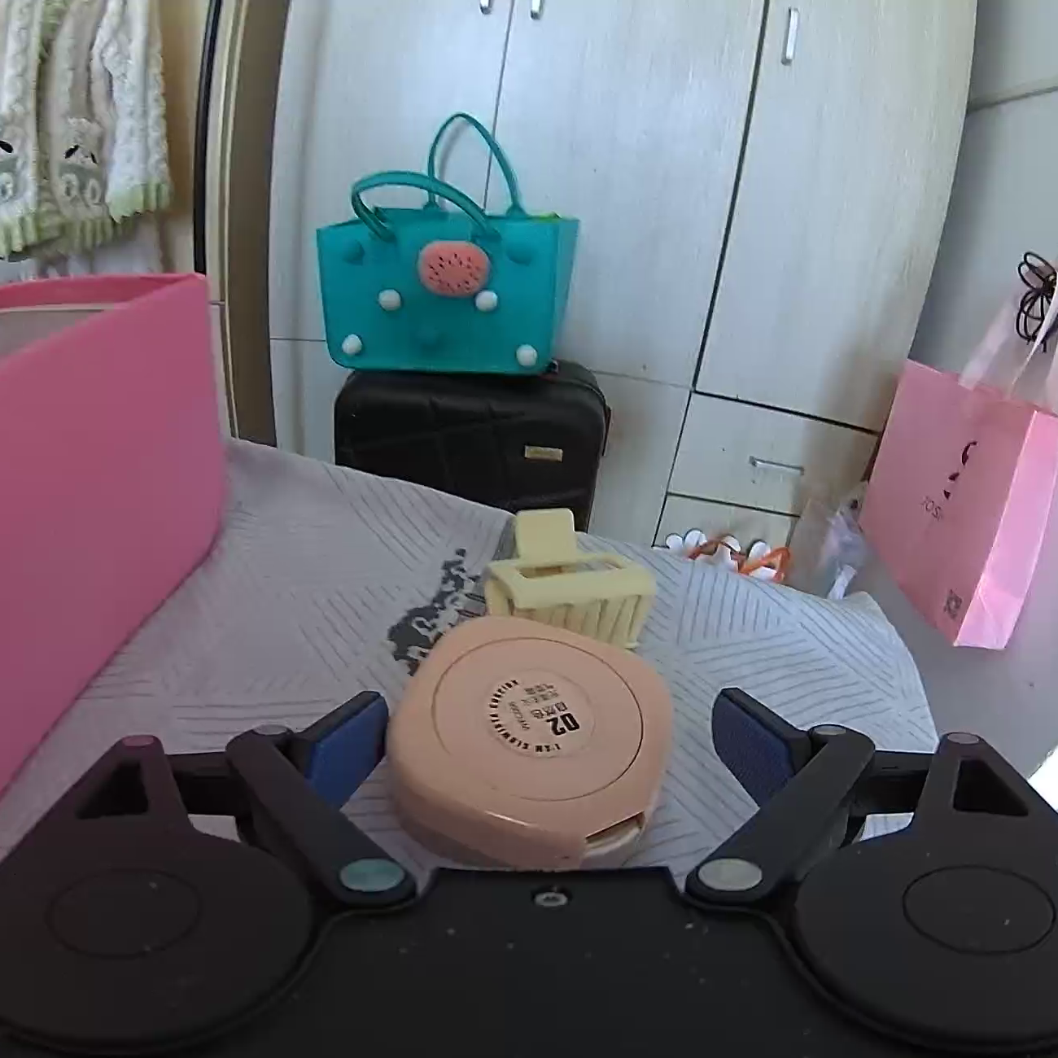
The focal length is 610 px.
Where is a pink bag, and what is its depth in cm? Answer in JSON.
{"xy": [956, 504], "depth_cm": 57.3}
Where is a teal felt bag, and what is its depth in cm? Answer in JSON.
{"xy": [432, 288], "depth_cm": 65.3}
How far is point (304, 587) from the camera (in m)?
0.221
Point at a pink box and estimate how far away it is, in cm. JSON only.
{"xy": [66, 475], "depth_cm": 13.5}
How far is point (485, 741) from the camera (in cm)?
14.9
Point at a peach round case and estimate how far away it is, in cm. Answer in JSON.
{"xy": [526, 751], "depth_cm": 14.8}
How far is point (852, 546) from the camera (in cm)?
89.0
